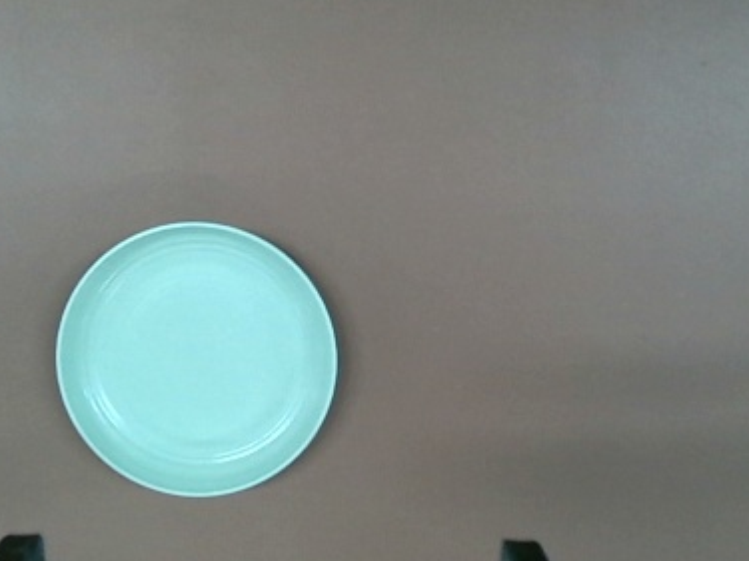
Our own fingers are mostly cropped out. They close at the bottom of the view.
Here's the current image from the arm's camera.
Verify: TCP axis passes within 4 centimeters of the blue plate at [194, 354].
A: No B: Yes
Answer: A
With 82 centimeters more along my pointing direction, would I still be short of the blue plate at [194, 354]?
A: No B: Yes
Answer: A
